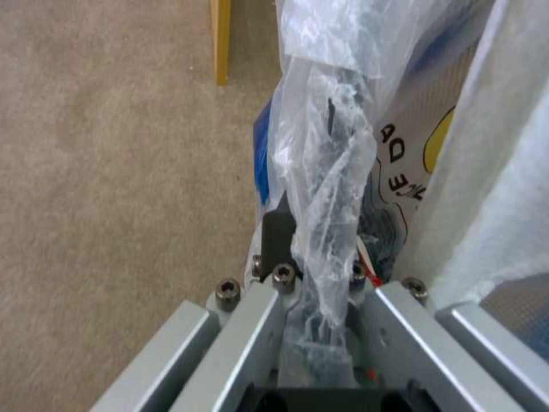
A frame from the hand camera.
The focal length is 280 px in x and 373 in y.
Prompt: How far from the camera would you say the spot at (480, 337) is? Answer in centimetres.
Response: ~7.3 centimeters

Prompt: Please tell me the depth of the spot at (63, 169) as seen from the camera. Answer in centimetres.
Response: ~46.8 centimeters

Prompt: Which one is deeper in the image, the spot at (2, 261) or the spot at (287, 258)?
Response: the spot at (2, 261)

